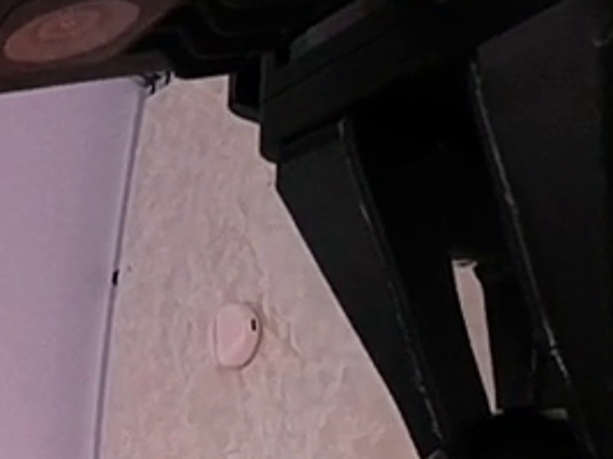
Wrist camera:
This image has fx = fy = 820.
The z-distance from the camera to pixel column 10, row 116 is 0.797 m.
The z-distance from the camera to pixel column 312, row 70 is 0.133 m.
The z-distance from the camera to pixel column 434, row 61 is 0.113 m.
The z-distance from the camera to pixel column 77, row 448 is 0.751 m.
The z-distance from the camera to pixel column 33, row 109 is 0.818 m.
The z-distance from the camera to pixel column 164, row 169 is 0.789 m.
